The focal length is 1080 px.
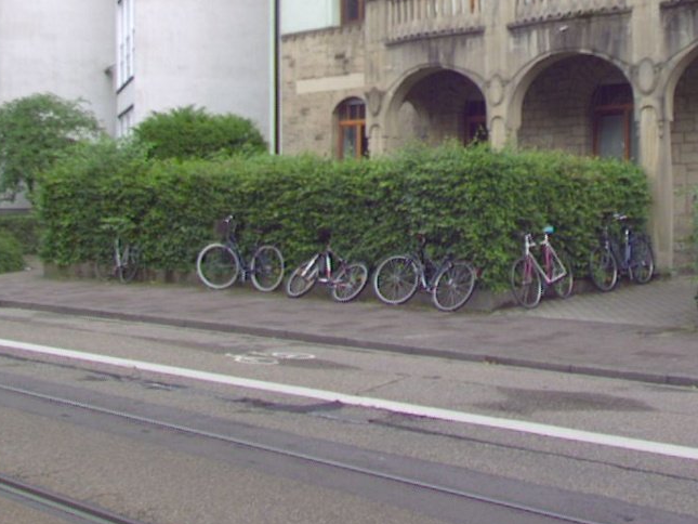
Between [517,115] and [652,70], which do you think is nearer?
[652,70]

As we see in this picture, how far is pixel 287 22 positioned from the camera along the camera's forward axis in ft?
84.6

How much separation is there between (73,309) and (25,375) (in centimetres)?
678

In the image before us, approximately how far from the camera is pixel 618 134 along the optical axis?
1911 cm

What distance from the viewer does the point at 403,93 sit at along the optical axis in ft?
67.3

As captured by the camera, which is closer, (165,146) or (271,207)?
(271,207)

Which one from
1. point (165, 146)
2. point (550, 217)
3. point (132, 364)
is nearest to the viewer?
point (132, 364)

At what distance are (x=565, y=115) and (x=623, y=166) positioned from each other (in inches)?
132

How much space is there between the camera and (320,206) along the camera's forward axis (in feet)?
52.8

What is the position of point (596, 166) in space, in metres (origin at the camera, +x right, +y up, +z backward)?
(3.77, 1.41, -16.03)

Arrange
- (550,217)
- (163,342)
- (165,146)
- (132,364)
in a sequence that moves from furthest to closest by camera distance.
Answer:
(165,146) > (550,217) > (163,342) > (132,364)

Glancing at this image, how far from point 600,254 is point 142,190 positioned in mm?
8484

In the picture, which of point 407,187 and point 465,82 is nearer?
point 407,187

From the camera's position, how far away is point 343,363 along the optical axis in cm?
1122

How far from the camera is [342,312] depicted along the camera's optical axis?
1502 cm

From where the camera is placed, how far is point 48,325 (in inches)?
623

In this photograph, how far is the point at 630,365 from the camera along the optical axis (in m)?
10.1

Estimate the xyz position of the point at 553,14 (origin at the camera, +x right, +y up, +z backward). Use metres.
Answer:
(3.43, 4.02, -17.57)

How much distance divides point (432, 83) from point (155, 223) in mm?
6403

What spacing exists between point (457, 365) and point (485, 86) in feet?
30.0

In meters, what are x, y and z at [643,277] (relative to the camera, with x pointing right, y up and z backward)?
(4.56, -0.24, -16.34)

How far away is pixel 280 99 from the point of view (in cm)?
2612

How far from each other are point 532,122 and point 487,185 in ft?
21.5
